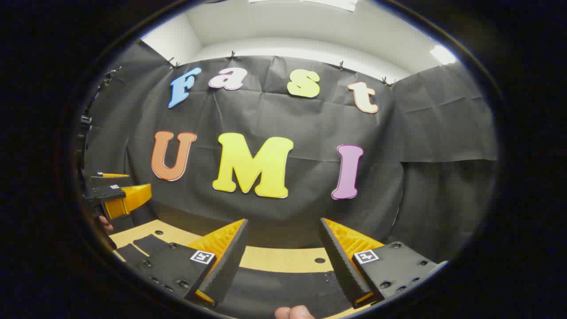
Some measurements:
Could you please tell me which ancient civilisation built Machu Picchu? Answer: Machu Picchu was built by the Inca civilisation.
Which one is more distant from the lens: point (323, 135) or the point at (284, 259)? Answer: point (323, 135)
What's the camera's distance to point (295, 221) in m? Answer: 0.653
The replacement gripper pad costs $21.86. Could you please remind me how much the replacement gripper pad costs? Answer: $21.86
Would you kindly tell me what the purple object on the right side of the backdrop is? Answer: A letter I
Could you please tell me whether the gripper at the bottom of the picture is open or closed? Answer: The gripper is open, with a clear gap between its two fingers.
Now find how far the point at (284, 259) is from point (248, 251). I need it in m. Answer: 0.179
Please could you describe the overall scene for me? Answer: A wide, round fisheye view shows colourful letters fixed to a dark cloth backdrop in a room with pale walls. In the foreground are black and yellow gripper fingers with small black-and-white square markers. A bit of someone's hand shows at the bottom edge.
